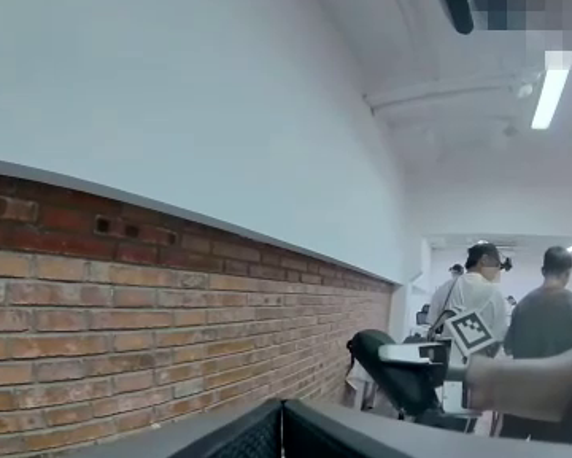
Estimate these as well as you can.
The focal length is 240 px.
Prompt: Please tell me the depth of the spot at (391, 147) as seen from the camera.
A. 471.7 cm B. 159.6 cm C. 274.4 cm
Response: C

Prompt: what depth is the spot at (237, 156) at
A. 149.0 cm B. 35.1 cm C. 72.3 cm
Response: C

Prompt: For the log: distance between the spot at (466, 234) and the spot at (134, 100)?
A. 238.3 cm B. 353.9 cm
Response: B

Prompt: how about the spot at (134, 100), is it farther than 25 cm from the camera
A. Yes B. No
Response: A

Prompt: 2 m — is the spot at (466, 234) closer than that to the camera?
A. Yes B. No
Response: B

